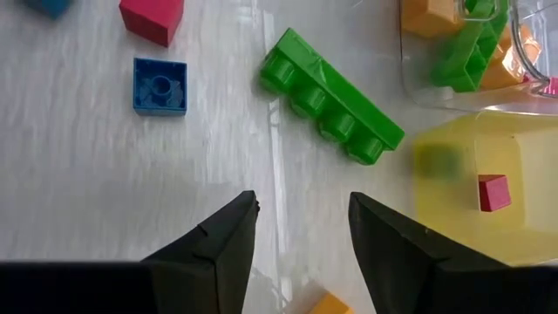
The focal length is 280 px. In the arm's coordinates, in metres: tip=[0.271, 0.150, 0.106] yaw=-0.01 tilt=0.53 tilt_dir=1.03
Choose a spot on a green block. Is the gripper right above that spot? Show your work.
Green block: at (297, 74)
Spot straight below the gripper: (250, 194)
Gap right in the picture ≈ 0.029 m
Gap up in the picture ≈ 0.089 m
Picture right, in the arm's axes = (cos(yaw), sin(yaw)) = (cos(-0.01), sin(-0.01)) = (1.000, -0.010)
Picture up, in the arm's axes = (-sin(yaw), cos(yaw)) = (0.010, 1.000)
Move = gap right · picture right + gap up · picture up = 0.029 · (1.000, -0.010) + 0.089 · (0.010, 1.000) = (0.030, 0.089) m
Target = tip + move = (0.271, 0.150) + (0.030, 0.089) = (0.301, 0.239) m
Length of the move = √(0.030² + 0.089²) = 0.094 m
Lined up (within 0.02 m)? 0.094 ≥ 0.02, so no
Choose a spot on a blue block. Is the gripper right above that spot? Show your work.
Blue block: at (159, 75)
Spot straight below the gripper: (250, 194)
Gap right in the picture ≈ -0.066 m
Gap up in the picture ≈ 0.076 m
Picture right, in the arm's axes = (cos(yaw), sin(yaw)) = (cos(-0.01), sin(-0.01)) = (1.000, -0.010)
Picture up, in the arm's axes = (-sin(yaw), cos(yaw)) = (0.010, 1.000)
Move = gap right · picture right + gap up · picture up = -0.066 · (1.000, -0.010) + 0.076 · (0.010, 1.000) = (-0.065, 0.077) m
Target = tip + move = (0.271, 0.150) + (-0.065, 0.077) = (0.206, 0.227) m
Length of the move = √((-0.065)² + 0.077²) = 0.101 m
Lined up (within 0.02 m)? 0.101 ≥ 0.02, so no
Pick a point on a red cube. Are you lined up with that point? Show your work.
Red cube: at (494, 196)
Spot straight below the gripper: (250, 194)
Gap right in the picture ≈ 0.239 m
Gap up in the picture ≈ -0.003 m
Picture right, in the arm's axes = (cos(yaw), sin(yaw)) = (cos(-0.01), sin(-0.01)) = (1.000, -0.010)
Picture up, in the arm's axes = (-sin(yaw), cos(yaw)) = (0.010, 1.000)
Move = gap right · picture right + gap up · picture up = 0.239 · (1.000, -0.010) + (-0.003) · (0.010, 1.000) = (0.239, -0.005) m
Target = tip + move = (0.271, 0.150) + (0.239, -0.005) = (0.510, 0.145) m
Length of the move = √(0.239² + (-0.005)²) = 0.239 m
Lined up (within 0.02 m)? 0.239 ≥ 0.02, so no
